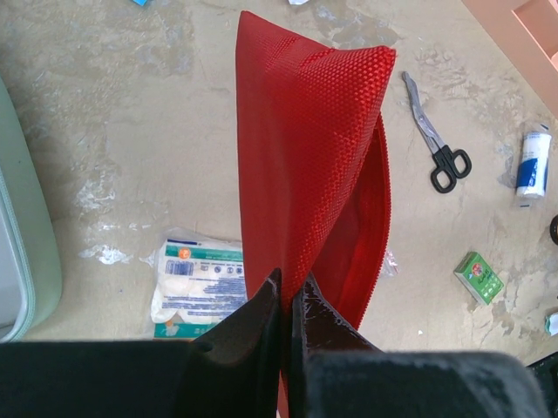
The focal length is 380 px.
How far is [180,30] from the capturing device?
0.350 metres

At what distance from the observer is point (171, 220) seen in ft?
1.121

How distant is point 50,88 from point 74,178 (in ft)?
0.244

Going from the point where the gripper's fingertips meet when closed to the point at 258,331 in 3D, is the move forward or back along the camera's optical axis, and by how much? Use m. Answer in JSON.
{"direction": "back", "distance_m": 0.061}

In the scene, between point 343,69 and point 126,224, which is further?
point 126,224

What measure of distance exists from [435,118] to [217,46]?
0.838 ft

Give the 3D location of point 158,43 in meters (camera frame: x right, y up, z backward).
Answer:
(-0.107, 0.148, -0.344)

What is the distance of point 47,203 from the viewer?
31.6 cm

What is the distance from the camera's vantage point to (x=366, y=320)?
393 mm

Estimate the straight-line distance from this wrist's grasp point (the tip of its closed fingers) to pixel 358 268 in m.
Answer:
0.027

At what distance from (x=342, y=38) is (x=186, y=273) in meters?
0.287

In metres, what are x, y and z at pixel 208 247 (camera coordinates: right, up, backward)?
(-0.061, -0.034, -0.338)

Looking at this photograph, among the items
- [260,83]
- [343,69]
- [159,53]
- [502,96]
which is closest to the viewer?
[343,69]

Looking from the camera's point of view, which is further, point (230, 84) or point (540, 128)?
point (540, 128)

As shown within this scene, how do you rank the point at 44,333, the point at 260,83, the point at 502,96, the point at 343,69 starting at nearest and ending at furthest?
the point at 343,69
the point at 260,83
the point at 44,333
the point at 502,96

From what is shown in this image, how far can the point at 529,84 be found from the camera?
1.546ft

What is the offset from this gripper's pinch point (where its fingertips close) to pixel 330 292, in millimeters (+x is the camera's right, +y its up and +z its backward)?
(15, -8, -7)

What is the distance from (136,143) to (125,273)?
0.113 m

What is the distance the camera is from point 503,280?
45.0 cm

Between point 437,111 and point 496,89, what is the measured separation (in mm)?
104

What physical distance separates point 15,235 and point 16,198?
2.6cm

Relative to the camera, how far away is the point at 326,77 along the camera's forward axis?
0.304 ft

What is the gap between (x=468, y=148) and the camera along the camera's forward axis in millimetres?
440

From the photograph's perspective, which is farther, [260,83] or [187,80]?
[187,80]

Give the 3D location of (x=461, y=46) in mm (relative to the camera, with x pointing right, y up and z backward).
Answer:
(225, 201, -442)

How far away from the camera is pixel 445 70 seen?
43.4cm

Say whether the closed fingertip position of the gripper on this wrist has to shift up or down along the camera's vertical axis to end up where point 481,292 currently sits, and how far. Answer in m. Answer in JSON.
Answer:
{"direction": "down", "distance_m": 0.071}
